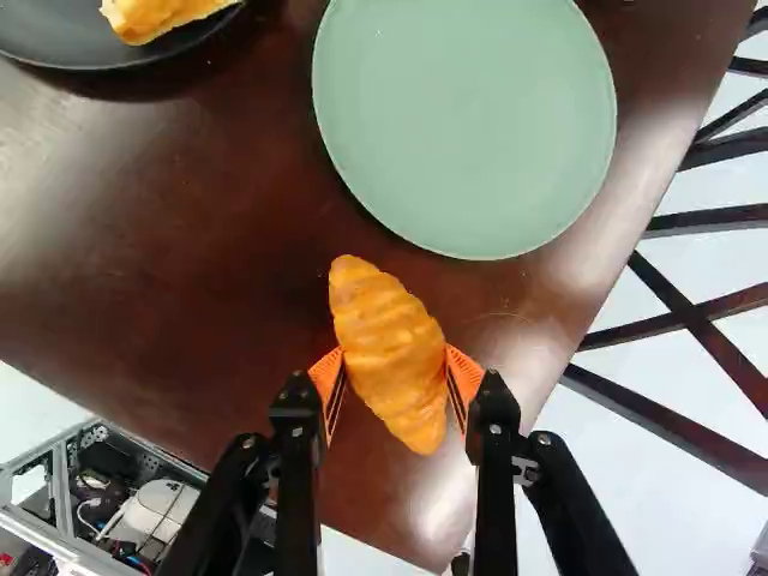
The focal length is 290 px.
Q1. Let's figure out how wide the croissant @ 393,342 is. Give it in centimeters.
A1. Approx. 6 centimeters.

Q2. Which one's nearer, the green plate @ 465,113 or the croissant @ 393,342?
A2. The croissant.

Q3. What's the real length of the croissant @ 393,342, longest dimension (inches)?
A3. Approx. 5 inches.

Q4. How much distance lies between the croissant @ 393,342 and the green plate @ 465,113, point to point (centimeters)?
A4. Approx. 20 centimeters.

